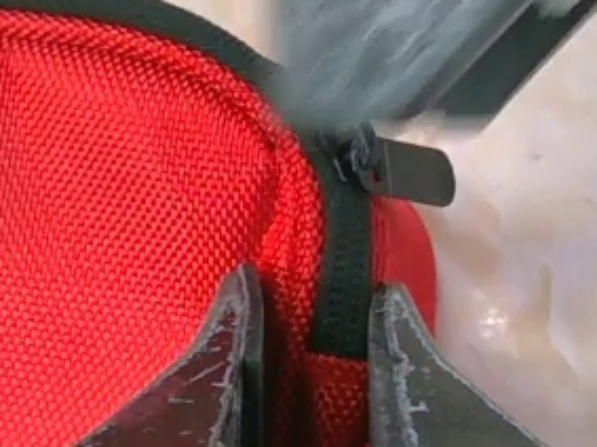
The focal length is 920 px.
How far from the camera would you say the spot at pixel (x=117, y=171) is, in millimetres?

The spot at pixel (x=117, y=171) sits about 150 millimetres away.

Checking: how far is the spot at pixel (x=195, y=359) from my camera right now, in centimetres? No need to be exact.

About 11 centimetres.

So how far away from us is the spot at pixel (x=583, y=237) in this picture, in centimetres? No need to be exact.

It's roughly 21 centimetres from the lens.

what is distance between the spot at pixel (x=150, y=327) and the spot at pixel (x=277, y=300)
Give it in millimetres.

They're about 25 millimetres apart.

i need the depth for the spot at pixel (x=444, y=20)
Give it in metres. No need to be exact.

The camera is 0.08 metres from the spot at pixel (x=444, y=20).

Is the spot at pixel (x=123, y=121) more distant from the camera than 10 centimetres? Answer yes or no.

yes

